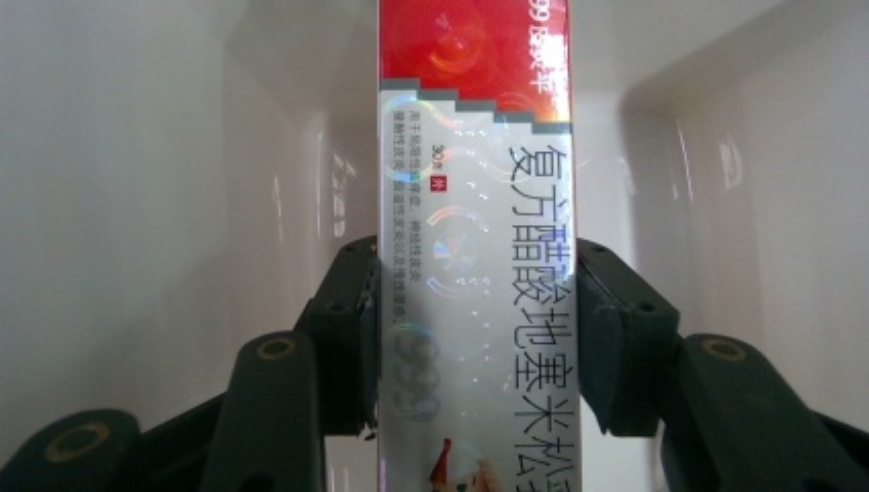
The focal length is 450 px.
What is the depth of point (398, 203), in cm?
8.6
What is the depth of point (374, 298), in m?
0.082
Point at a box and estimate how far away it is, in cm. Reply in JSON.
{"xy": [478, 400], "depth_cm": 8.3}
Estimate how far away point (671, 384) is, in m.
0.068
